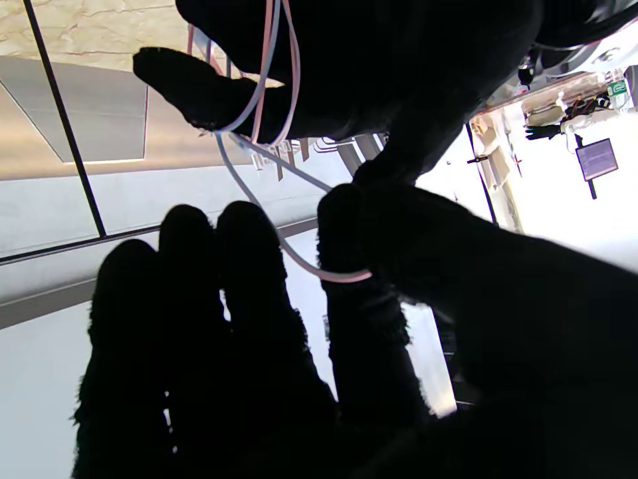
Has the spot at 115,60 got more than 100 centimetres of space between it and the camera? No
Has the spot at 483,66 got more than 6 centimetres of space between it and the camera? Yes
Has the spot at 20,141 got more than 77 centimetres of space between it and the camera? No
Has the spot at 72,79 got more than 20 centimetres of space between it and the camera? Yes
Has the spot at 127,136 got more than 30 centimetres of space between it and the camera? Yes
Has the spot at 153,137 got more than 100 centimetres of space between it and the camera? No
